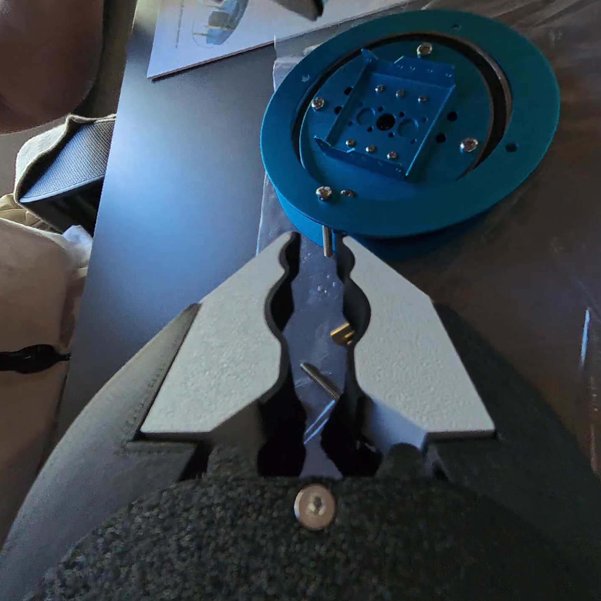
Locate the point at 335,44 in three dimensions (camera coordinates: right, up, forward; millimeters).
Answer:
(18, 125, 154)

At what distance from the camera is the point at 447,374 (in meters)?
0.074

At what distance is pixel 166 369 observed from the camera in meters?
0.079

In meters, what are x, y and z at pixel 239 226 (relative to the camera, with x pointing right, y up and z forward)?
(-0.032, 0.041, 0.185)

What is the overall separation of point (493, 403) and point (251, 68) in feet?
0.721

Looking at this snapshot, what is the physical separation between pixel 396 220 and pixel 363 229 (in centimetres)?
1.3

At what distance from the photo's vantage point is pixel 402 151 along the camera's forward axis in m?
0.132

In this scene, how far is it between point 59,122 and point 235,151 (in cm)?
161.0

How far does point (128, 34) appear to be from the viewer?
61.17 inches

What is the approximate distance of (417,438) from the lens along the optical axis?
2.52 inches

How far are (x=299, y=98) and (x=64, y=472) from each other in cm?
15.9

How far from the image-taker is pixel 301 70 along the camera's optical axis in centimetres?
15.7

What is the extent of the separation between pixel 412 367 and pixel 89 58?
13.77 inches

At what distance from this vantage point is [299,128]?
6.02 inches

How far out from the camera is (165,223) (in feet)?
0.678

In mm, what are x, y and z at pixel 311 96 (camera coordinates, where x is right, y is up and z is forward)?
(6, 98, 154)

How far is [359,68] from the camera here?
146mm

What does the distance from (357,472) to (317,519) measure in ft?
0.314
